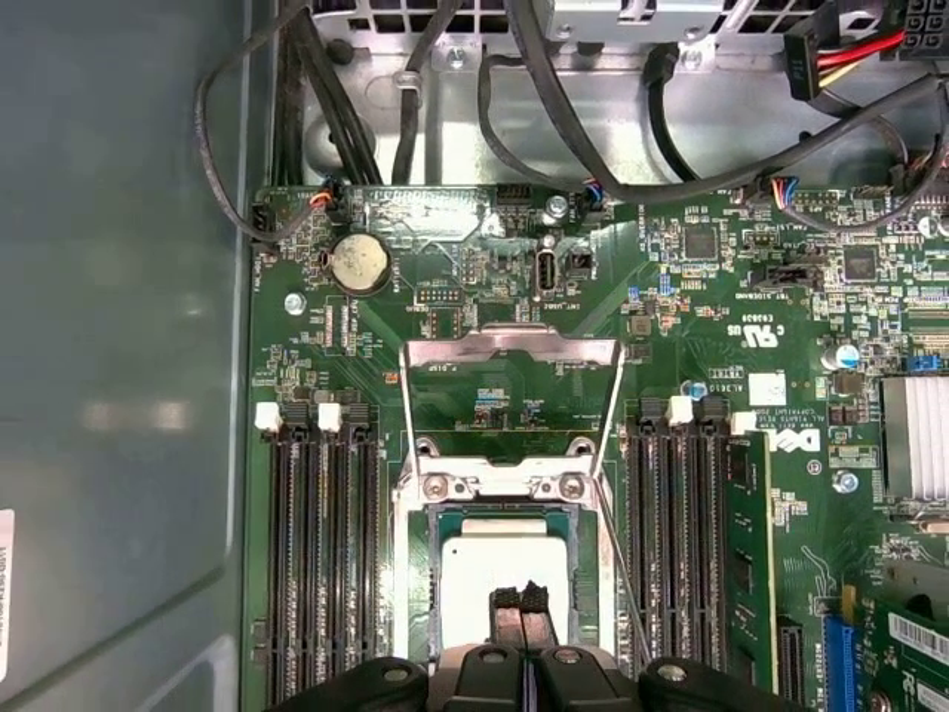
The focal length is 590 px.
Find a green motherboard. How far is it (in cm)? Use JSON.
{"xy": [684, 377], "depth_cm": 20.8}
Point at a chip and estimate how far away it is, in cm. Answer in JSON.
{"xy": [700, 241], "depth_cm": 21.1}
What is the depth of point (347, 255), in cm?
20.6
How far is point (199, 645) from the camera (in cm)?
17.6
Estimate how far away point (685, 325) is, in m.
0.209
